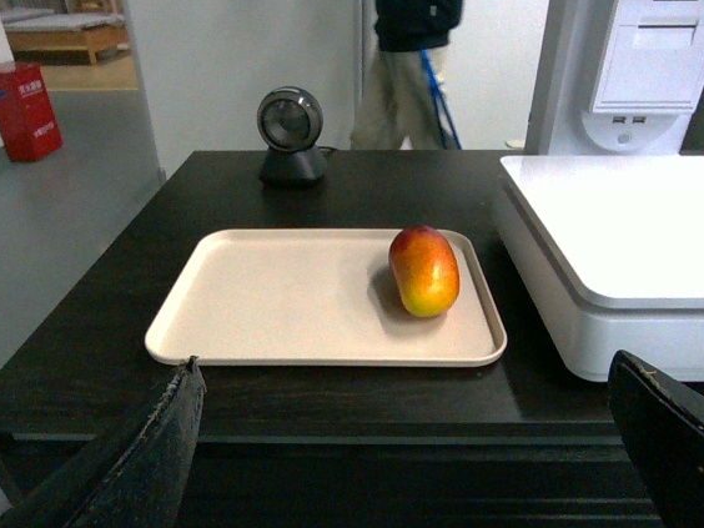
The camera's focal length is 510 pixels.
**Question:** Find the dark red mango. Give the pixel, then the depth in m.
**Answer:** (422, 270), 0.439 metres

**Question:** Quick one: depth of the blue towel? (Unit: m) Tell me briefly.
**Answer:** I can't spot any blue towel.

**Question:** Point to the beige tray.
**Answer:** (273, 301)

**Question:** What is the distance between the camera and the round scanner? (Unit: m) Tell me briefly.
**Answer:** Looks like 0.711 metres.

